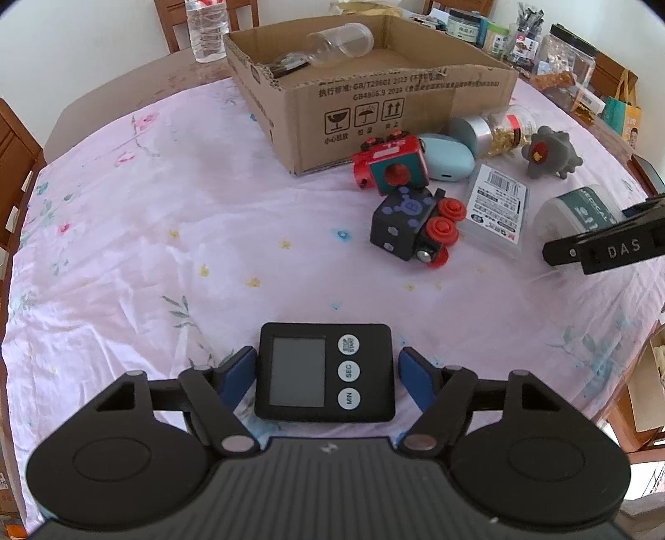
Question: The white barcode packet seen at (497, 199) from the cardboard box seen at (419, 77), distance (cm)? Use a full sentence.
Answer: Between the white barcode packet seen at (497, 199) and the cardboard box seen at (419, 77), the distance is 11.1 cm.

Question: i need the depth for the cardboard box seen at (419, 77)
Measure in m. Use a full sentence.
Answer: The estimated depth of the cardboard box seen at (419, 77) from the camera is 0.190 m.

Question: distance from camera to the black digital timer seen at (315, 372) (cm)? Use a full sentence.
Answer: Measured from the camera, the black digital timer seen at (315, 372) is 14.5 cm away.

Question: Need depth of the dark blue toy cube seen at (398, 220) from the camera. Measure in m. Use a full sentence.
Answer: From the viewpoint of this photo, the dark blue toy cube seen at (398, 220) is 0.173 m away.

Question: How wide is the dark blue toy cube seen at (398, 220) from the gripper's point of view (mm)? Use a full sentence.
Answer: The physical width of the dark blue toy cube seen at (398, 220) comes out to 29 mm.

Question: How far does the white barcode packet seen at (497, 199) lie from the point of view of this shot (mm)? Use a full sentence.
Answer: Along the camera's viewing axis, the white barcode packet seen at (497, 199) is 209 mm out.

